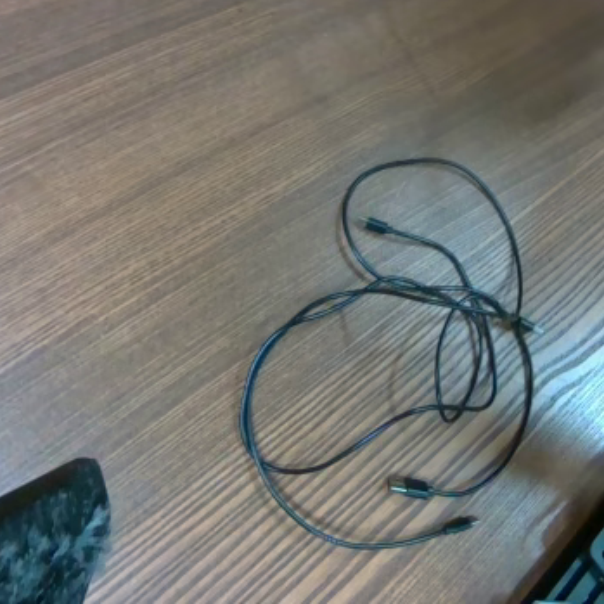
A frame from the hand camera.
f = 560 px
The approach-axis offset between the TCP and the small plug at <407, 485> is 233 millimetres.
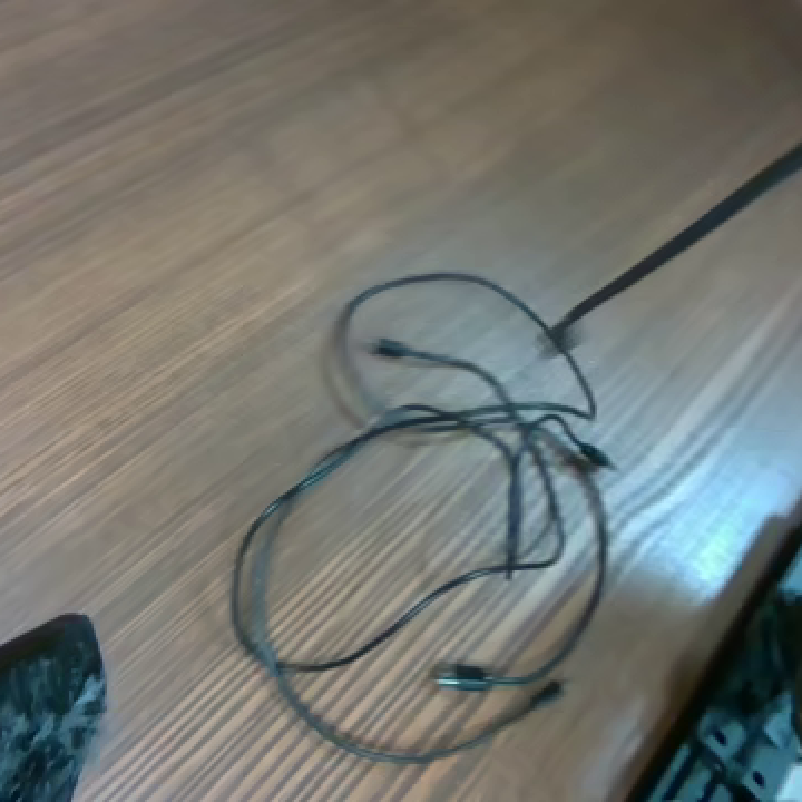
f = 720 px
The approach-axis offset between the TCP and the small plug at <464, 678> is 227 millimetres.
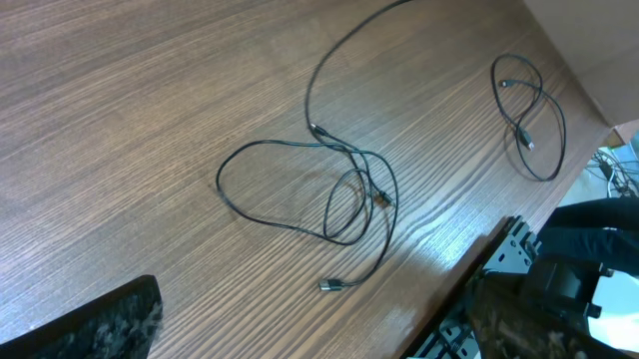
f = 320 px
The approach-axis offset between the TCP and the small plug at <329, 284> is 236 millimetres.
